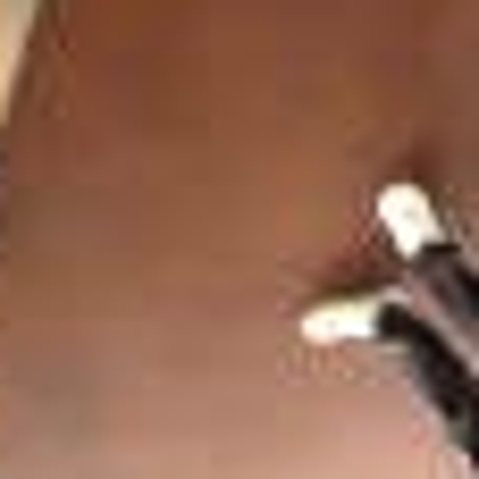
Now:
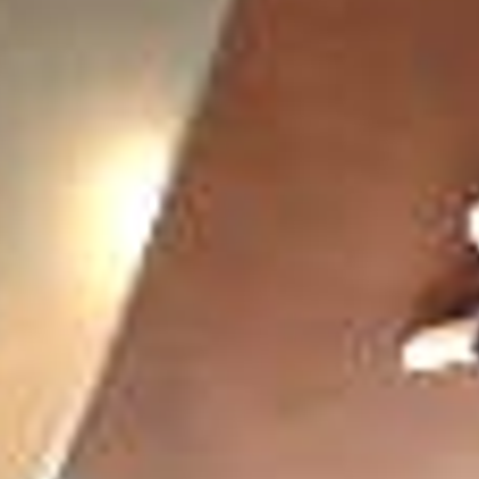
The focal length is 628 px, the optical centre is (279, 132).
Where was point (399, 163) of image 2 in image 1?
[317, 136]
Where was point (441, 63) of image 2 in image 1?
[368, 45]
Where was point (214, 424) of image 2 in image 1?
[111, 376]
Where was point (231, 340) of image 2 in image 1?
[133, 296]
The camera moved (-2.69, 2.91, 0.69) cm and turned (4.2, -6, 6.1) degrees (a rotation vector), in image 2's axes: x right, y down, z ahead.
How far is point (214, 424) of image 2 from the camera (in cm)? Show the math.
In image 1: (111, 376)
Lens distortion: too large to triangulate
Estimated depth ≈ 124.2 cm
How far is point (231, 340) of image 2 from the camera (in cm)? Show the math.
In image 1: (133, 296)
Lens distortion: too large to triangulate
Estimated depth ≈ 118.1 cm
